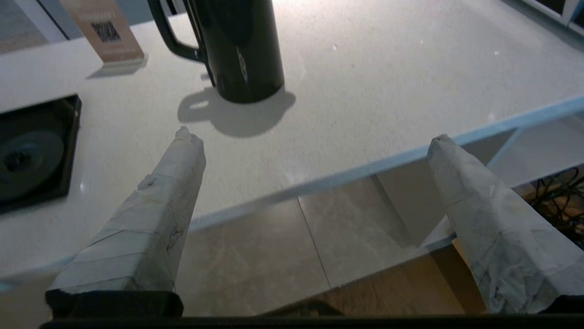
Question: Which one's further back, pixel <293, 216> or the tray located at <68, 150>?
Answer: pixel <293, 216>

